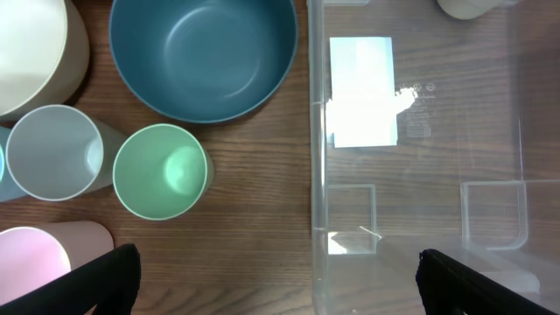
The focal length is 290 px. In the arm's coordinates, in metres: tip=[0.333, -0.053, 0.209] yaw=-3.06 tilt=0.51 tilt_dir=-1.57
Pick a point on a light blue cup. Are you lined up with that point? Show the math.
Light blue cup: pixel (10, 191)
Spot straight below the gripper: (271, 200)
Error right in the image ≈ -0.223 m
Error up in the image ≈ 0.011 m
Image right, in the arm's axes = (cos(yaw), sin(yaw)) = (cos(-3.06), sin(-3.06)) = (-0.997, -0.082)
Image up, in the arm's axes = (-sin(yaw), cos(yaw)) = (0.082, -0.997)
Move = error right × image right + error up × image up = -0.223 × (-0.997, -0.082) + 0.011 × (0.082, -0.997) = (0.223, 0.007) m
Goal = tip + move = (0.333, -0.053) + (0.223, 0.007) = (0.556, -0.046) m
Distance to move = √(0.223² + 0.007²) = 0.223 m
Lined up (within 0.02 m)? 0.223 ≥ 0.02, so no
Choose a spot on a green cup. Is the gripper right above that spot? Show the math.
Green cup: pixel (164, 165)
Spot straight below the gripper: (271, 200)
Error right in the image ≈ -0.116 m
Error up in the image ≈ 0.036 m
Image right, in the arm's axes = (cos(yaw), sin(yaw)) = (cos(-3.06), sin(-3.06)) = (-0.997, -0.082)
Image up, in the arm's axes = (-sin(yaw), cos(yaw)) = (0.082, -0.997)
Move = error right × image right + error up × image up = -0.116 × (-0.997, -0.082) + 0.036 × (0.082, -0.997) = (0.119, -0.026) m
Goal = tip + move = (0.333, -0.053) + (0.119, -0.026) = (0.452, -0.079) m
Distance to move = √(0.119² + (-0.026)²) = 0.122 m
Lined up (within 0.02 m)? 0.122 ≥ 0.02, so no
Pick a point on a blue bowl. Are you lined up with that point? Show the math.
Blue bowl: pixel (203, 52)
Spot straight below the gripper: (271, 200)
Error right in the image ≈ -0.079 m
Error up in the image ≈ 0.163 m
Image right, in the arm's axes = (cos(yaw), sin(yaw)) = (cos(-3.06), sin(-3.06)) = (-0.997, -0.082)
Image up, in the arm's axes = (-sin(yaw), cos(yaw)) = (0.082, -0.997)
Move = error right × image right + error up × image up = -0.079 × (-0.997, -0.082) + 0.163 × (0.082, -0.997) = (0.092, -0.156) m
Goal = tip + move = (0.333, -0.053) + (0.092, -0.156) = (0.425, -0.209) m
Distance to move = √(0.092² + (-0.156)²) = 0.181 m
Lined up (within 0.02 m)? 0.181 ≥ 0.02, so no
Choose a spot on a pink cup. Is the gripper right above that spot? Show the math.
Pink cup: pixel (45, 249)
Spot straight below the gripper: (271, 200)
Error right in the image ≈ -0.222 m
Error up in the image ≈ -0.048 m
Image right, in the arm's axes = (cos(yaw), sin(yaw)) = (cos(-3.06), sin(-3.06)) = (-0.997, -0.082)
Image up, in the arm's axes = (-sin(yaw), cos(yaw)) = (0.082, -0.997)
Move = error right × image right + error up × image up = -0.222 × (-0.997, -0.082) + (-0.048) × (0.082, -0.997) = (0.217, 0.066) m
Goal = tip + move = (0.333, -0.053) + (0.217, 0.066) = (0.550, 0.013) m
Distance to move = √(0.217² + 0.066²) = 0.227 m
Lined up (within 0.02 m)? 0.227 ≥ 0.02, so no
